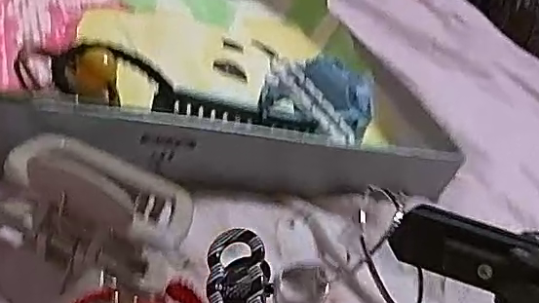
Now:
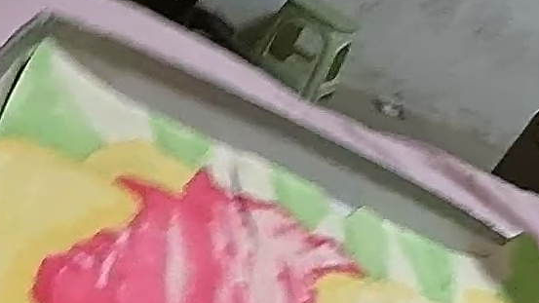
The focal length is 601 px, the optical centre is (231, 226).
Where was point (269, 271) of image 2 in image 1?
[39, 7]
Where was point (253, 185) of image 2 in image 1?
out of view
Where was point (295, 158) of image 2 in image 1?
out of view
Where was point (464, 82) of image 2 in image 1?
out of view
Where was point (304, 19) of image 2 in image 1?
out of view
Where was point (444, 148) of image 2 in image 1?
out of view
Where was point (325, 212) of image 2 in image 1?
out of view
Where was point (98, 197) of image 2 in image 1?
out of view
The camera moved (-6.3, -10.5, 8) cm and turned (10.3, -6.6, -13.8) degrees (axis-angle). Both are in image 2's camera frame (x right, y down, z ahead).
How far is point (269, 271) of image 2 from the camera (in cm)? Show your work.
In image 1: (39, 7)
Lens distortion: too large to triangulate
Depth ≈ 26.5 cm
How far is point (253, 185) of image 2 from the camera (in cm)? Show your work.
In image 1: out of view, so can't triangulate
Depth ≈ 31.7 cm
